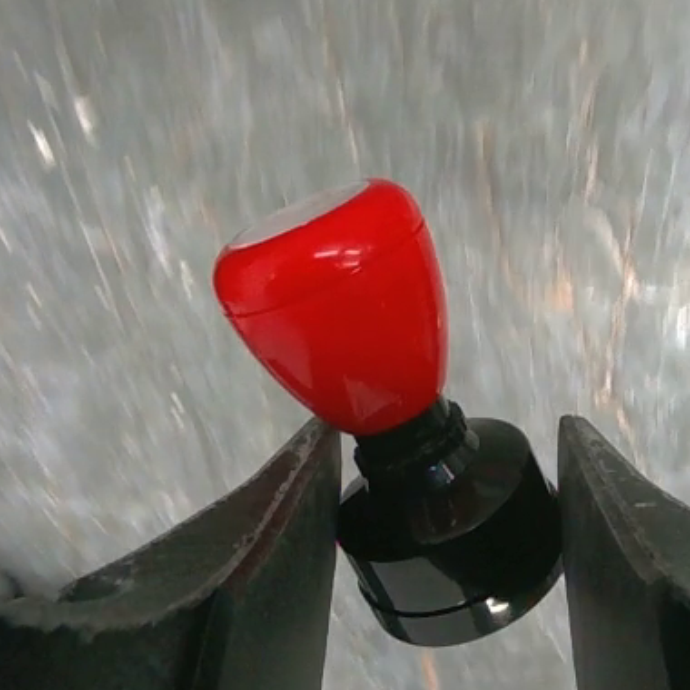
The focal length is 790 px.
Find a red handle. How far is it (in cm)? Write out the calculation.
Position in the image: (329, 289)
Edge pixels: (252, 352), (439, 277)
Apparent span = sqrt((439 - 252)**2 + (352 - 277)**2) = 201 px
Real span ~ 3.2 cm
Depth = focal length * real span / apparent span = 790 * 3.2 / 201 = 12.6 cm
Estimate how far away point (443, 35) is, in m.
0.274
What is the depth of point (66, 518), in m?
0.378
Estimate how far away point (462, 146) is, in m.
0.286
